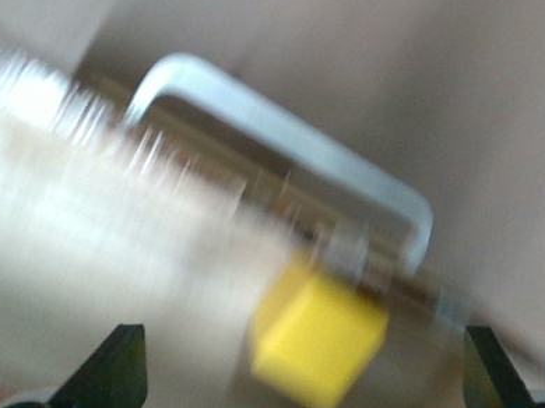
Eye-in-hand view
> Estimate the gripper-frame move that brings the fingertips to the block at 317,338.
left by 0.1 cm, down by 4.9 cm, forward by 10.2 cm
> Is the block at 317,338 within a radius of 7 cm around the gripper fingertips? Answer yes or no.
no
